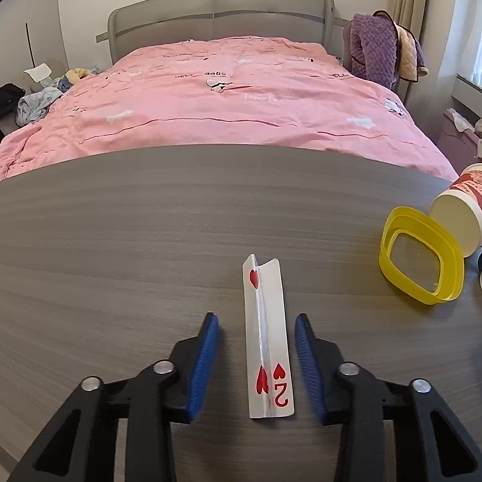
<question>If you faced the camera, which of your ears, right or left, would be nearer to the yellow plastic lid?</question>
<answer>left</answer>
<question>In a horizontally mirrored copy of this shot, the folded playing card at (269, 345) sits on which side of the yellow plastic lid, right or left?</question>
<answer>right</answer>
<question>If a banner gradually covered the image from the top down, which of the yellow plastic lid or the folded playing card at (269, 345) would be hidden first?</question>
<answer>the yellow plastic lid</answer>
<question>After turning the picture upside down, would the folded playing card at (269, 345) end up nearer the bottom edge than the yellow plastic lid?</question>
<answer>no</answer>
